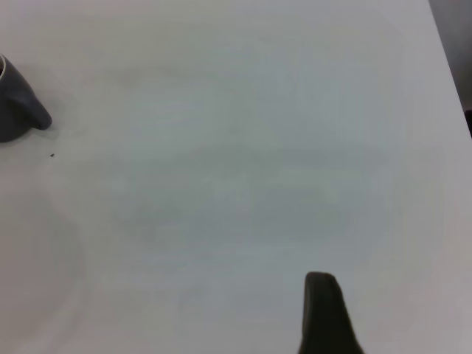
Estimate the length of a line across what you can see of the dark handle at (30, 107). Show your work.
Real size ≈ 6.0 cm
Endpoints: (17, 92), (47, 128)
Size in the image = √((47 − 17)² + (128 − 92)²) = 47 px
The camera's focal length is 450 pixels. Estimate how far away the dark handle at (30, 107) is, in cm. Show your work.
Distance from the camera = focal length × real size ÷ size in the image = 450 × 6.0 ÷ 47 = 57.4 cm
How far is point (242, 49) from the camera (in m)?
0.638
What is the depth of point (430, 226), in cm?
50.1
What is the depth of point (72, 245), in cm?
49.9
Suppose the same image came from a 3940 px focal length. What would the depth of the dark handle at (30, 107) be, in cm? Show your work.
Distance from the camera = focal length × real size ÷ size in the image = 3940 × 6.0 ÷ 47 = 503.0 cm
